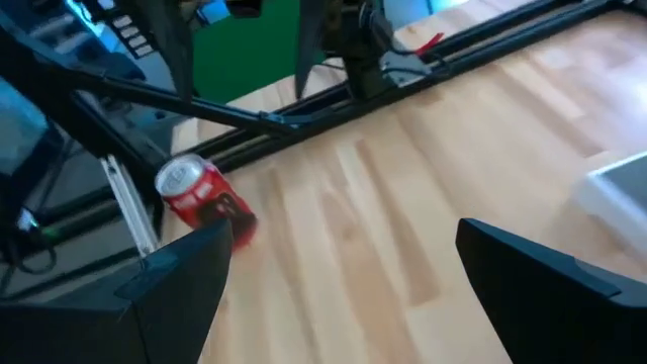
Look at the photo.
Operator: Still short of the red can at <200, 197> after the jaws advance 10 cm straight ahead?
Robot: Yep
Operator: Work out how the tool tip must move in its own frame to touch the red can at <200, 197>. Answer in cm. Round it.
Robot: You'd move 13 cm left, 8 cm down and 21 cm forward.
